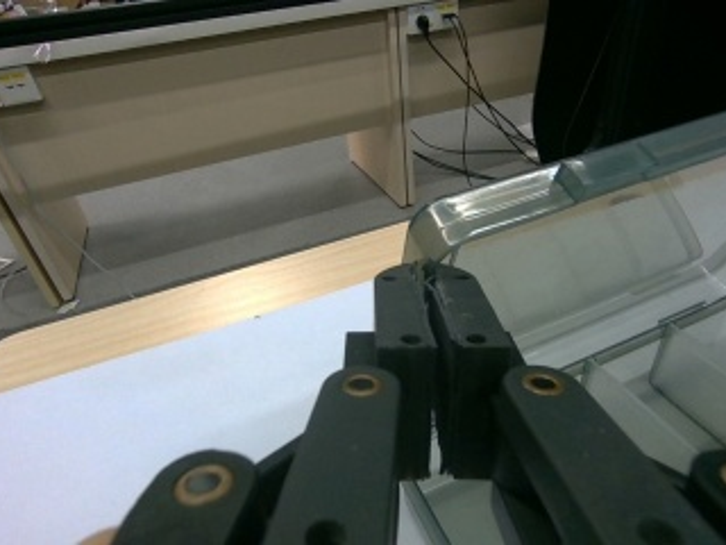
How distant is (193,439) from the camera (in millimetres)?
259

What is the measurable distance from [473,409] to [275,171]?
235.2 centimetres

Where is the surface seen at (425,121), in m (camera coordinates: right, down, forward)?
(0.326, -0.781, 2.539)

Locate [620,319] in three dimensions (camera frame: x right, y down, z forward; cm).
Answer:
(12.2, 2.2, 22.7)

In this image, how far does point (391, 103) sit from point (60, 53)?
3.115 ft

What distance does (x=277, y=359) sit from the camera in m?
0.30

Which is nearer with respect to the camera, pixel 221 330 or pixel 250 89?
pixel 221 330

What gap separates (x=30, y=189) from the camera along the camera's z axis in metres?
1.41

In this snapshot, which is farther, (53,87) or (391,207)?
(391,207)

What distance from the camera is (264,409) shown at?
271 millimetres

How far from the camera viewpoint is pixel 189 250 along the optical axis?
1786mm

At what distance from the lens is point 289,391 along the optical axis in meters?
0.28

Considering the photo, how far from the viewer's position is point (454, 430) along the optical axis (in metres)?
0.08

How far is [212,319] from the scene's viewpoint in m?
0.38

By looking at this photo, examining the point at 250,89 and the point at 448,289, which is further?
the point at 250,89

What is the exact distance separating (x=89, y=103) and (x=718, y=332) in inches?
59.45

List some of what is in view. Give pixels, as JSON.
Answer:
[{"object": "lid", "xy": [627, 214]}]

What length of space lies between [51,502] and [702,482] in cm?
27.6
